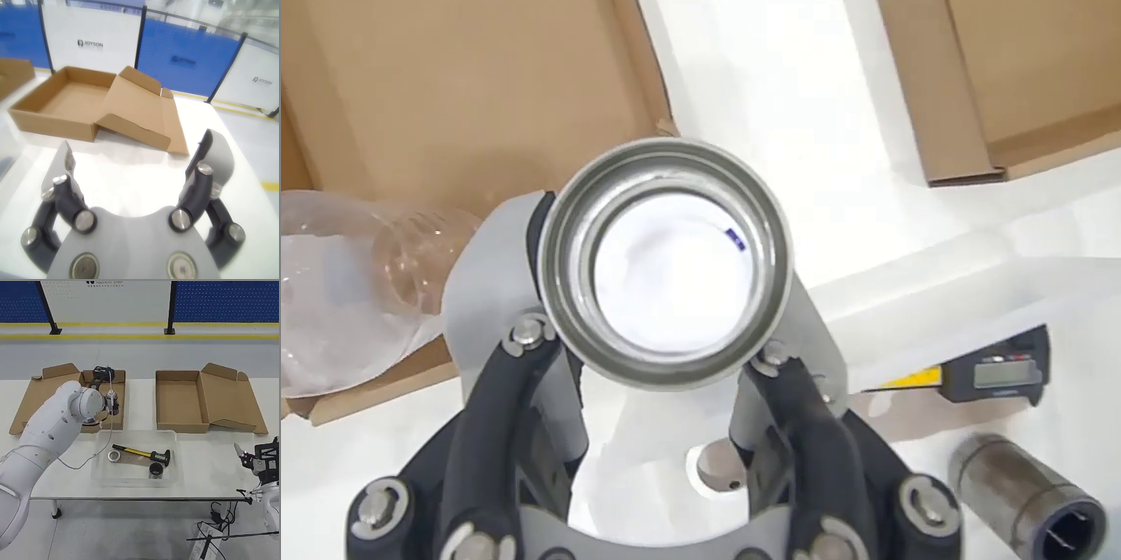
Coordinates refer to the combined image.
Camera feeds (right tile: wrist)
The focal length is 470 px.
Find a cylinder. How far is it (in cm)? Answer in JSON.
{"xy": [1026, 502], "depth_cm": 24.2}
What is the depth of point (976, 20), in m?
0.280
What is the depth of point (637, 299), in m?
0.094
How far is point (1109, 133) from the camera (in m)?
0.223
